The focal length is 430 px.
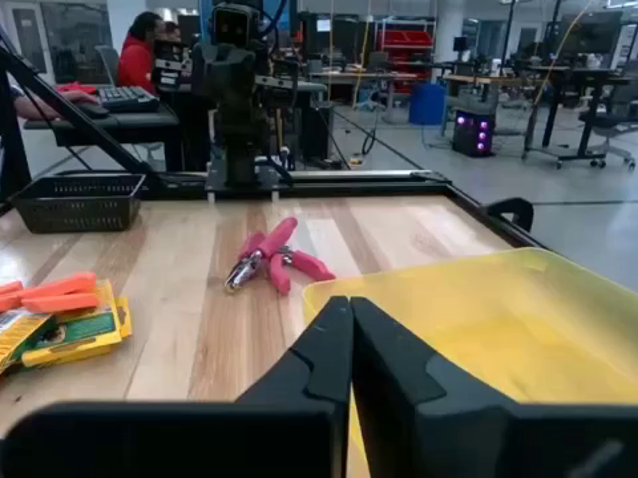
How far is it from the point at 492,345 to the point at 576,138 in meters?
5.939

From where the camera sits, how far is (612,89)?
4.551 meters

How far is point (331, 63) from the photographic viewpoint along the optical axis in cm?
562.7

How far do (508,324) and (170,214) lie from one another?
49.5 centimetres

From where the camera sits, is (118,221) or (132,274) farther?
(118,221)

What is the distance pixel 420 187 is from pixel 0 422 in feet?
2.241

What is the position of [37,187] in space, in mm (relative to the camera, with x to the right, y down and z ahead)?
(-407, -74, 612)

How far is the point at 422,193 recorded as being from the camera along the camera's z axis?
0.793m

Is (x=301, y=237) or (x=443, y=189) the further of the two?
(x=443, y=189)

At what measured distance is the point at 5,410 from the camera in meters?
0.294

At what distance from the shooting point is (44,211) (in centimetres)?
55.3

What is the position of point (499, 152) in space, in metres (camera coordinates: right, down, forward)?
(2.133, -1.031, 5.152)

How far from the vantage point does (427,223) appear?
0.658 metres

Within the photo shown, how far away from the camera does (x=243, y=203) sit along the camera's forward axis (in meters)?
0.716

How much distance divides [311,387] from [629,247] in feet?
10.933

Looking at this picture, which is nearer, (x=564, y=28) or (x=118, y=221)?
(x=118, y=221)

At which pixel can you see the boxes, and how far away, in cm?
(9, 337), 32.7 cm

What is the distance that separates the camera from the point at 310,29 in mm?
5510
